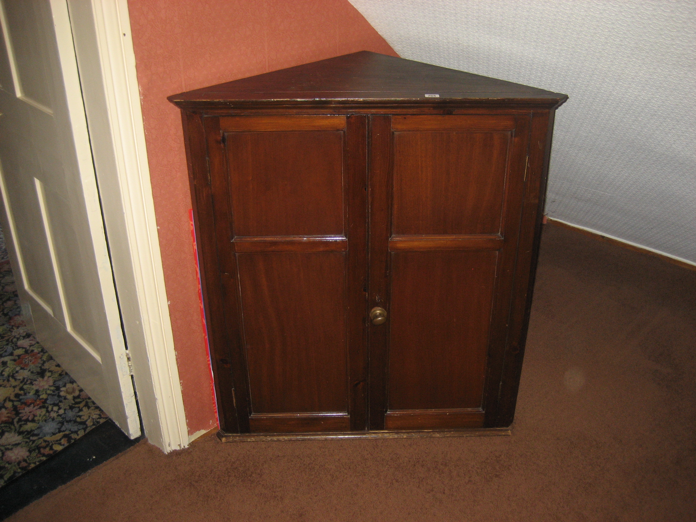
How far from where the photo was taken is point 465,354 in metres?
1.90

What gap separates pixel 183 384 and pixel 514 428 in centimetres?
120

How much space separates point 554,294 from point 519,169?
1.53 m

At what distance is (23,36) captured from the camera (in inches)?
64.3

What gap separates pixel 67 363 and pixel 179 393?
2.32 ft

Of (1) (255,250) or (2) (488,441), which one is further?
(2) (488,441)

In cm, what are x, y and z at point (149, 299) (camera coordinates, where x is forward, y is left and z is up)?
(174, 60, -12)

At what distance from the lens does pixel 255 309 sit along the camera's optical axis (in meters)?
1.80

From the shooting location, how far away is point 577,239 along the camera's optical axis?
3.49 metres

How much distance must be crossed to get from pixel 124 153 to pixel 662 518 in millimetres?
1914

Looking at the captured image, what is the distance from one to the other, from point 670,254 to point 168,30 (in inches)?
113

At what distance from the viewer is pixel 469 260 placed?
1.74 metres

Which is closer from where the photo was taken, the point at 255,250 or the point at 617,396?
the point at 255,250

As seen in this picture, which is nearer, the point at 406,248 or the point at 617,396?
the point at 406,248

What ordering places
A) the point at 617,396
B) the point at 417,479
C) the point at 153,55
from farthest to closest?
the point at 617,396 > the point at 417,479 > the point at 153,55

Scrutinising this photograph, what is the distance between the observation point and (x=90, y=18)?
4.53 feet

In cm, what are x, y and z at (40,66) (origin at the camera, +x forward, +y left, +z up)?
(160, 86, 55)

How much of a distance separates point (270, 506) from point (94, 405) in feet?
2.90

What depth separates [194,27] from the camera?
156 centimetres

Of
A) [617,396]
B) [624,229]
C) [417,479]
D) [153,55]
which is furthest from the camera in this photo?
[624,229]

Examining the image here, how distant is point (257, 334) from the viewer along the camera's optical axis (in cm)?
184

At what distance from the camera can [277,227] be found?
1.66m

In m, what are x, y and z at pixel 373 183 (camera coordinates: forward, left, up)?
(1.61, -0.07, 0.22)
